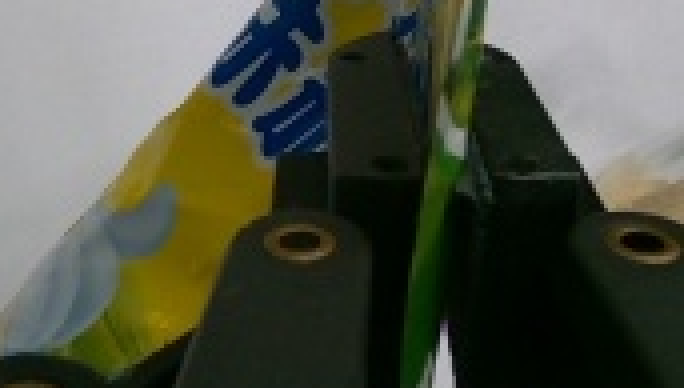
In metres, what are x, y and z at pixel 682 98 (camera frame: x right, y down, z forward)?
(0.161, -0.046, 0.410)

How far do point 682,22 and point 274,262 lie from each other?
0.418 metres

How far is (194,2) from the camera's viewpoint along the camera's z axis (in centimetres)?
27.7

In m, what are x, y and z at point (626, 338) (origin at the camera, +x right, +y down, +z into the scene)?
(0.021, 0.011, 0.067)

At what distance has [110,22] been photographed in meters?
0.257

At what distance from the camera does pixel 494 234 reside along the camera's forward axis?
0.082 meters

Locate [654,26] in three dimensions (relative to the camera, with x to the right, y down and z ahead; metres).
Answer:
(0.154, -0.084, 0.425)

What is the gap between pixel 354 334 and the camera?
0.226 feet

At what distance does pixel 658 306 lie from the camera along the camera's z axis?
0.230 feet

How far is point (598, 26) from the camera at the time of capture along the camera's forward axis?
0.398 metres

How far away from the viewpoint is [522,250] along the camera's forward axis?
3.28 inches

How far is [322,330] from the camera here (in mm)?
69

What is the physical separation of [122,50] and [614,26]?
248mm

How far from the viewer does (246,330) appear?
6.9 centimetres

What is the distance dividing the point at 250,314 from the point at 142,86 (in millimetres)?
195
